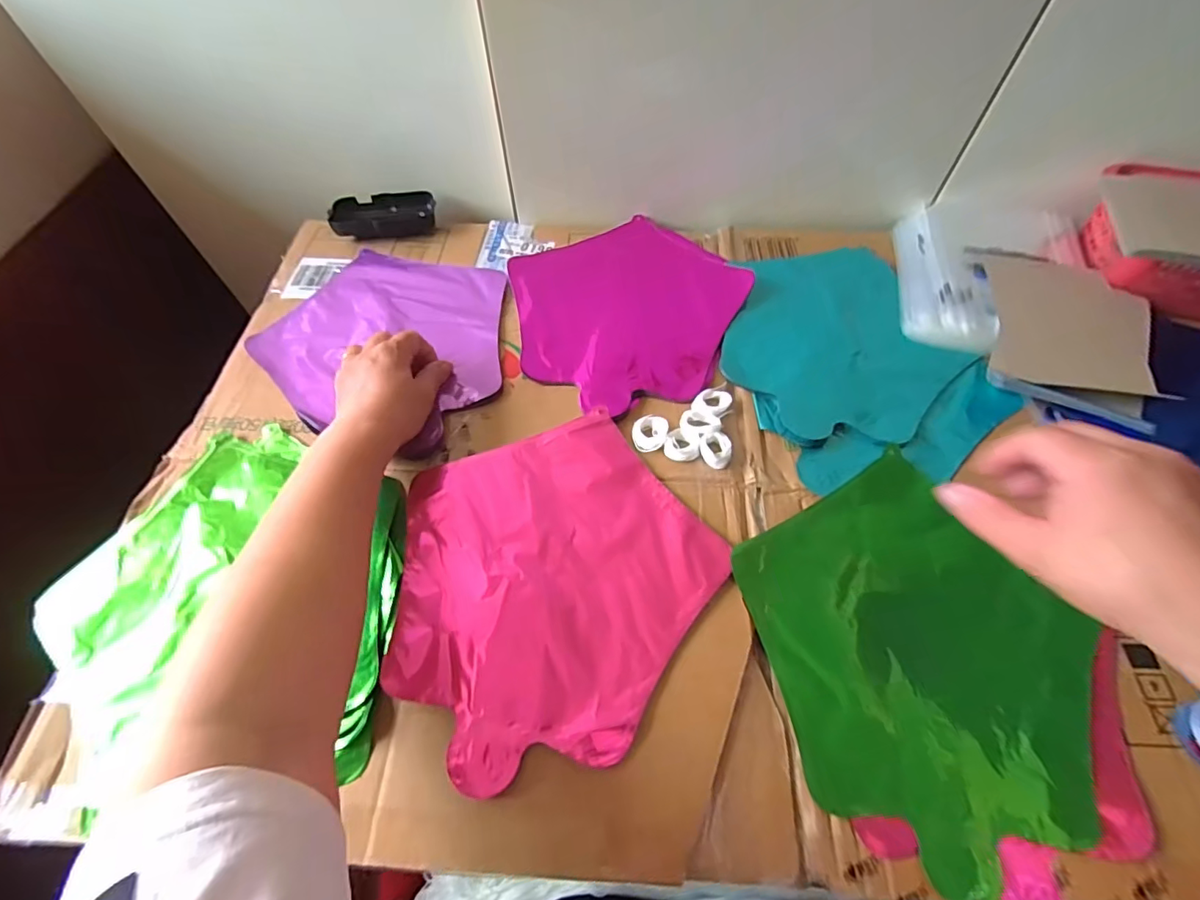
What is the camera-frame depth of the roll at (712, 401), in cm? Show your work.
Edges: (691, 402), (733, 402)
True size parallel to the image plane ≈ 3.5 cm
Apparent size = 733 - 691 = 42 px
Focal length ≈ 530 px
Distance = focal length × true size / apparent size = 530 × 3.5 / 42 = 44.2 cm
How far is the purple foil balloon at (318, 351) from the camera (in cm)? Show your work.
Edges: (245, 349), (499, 349)
True size parallel to the image plane ≈ 24.1 cm
Apparent size = 499 - 245 = 254 px
Distance = focal length × true size / apparent size = 530 × 24.1 / 254 = 50.3 cm
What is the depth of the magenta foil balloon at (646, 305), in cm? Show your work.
Edges: (510, 284), (754, 284)
True size parallel to the image plane ≈ 23.6 cm
Apparent size = 754 - 510 = 244 px
Distance = focal length × true size / apparent size = 530 × 23.6 / 244 = 51.3 cm
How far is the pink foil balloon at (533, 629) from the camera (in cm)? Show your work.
Edges: (598, 413), (598, 768)
True size parallel to the image plane ≈ 25.4 cm
Apparent size = 768 - 413 = 355 px
Distance = focal length × true size / apparent size = 530 × 25.4 / 355 = 37.9 cm
